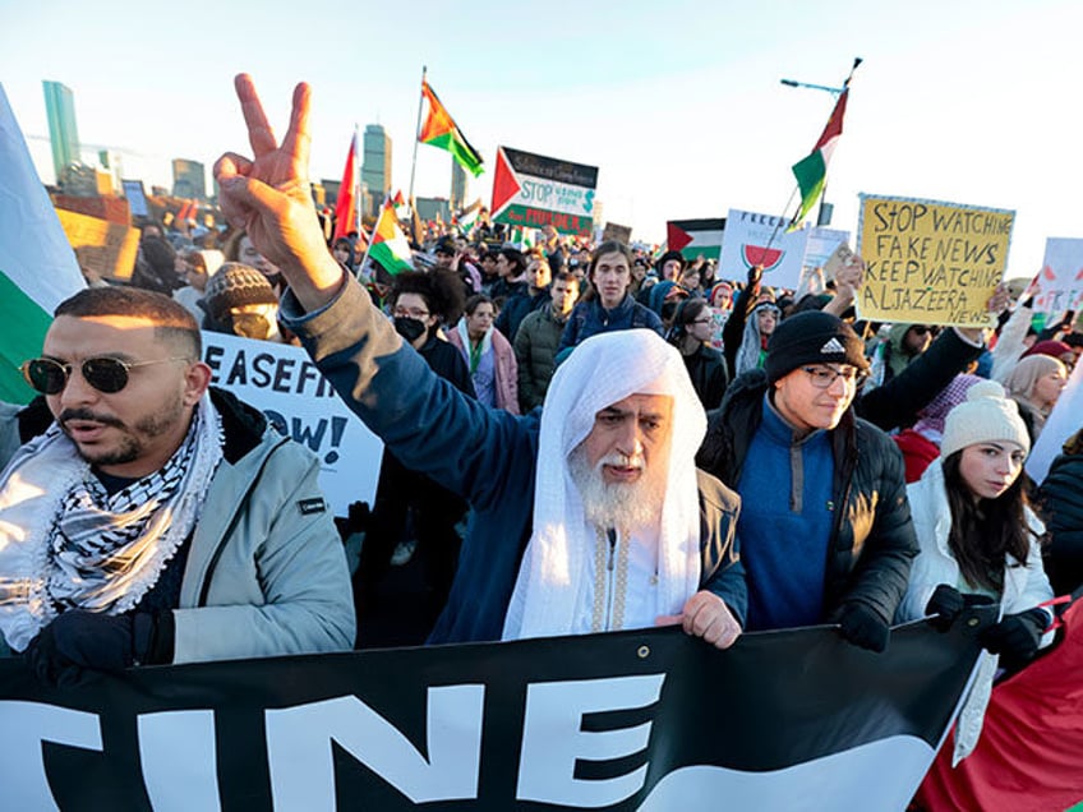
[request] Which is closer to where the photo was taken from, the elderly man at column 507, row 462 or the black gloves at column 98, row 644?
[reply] the black gloves
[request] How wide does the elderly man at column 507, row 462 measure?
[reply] 50.6 centimeters
